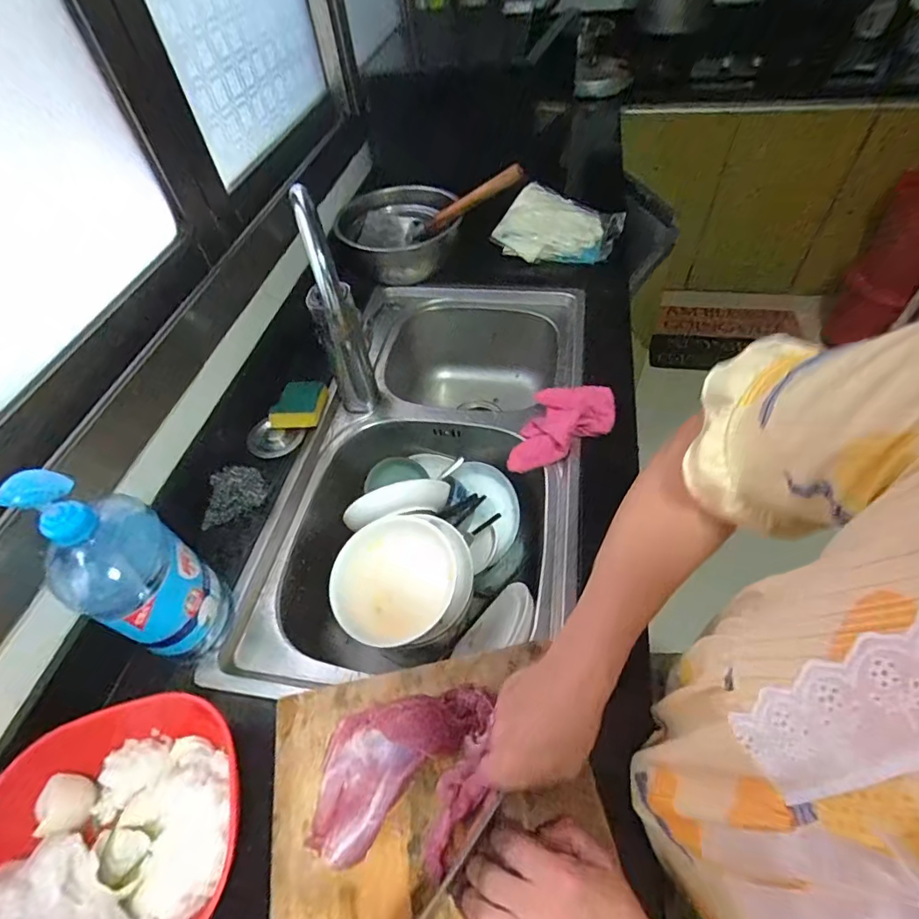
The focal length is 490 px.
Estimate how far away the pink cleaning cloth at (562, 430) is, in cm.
72.3
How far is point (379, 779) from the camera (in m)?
0.44
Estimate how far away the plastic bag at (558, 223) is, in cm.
98.8
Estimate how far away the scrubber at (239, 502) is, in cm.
67.5
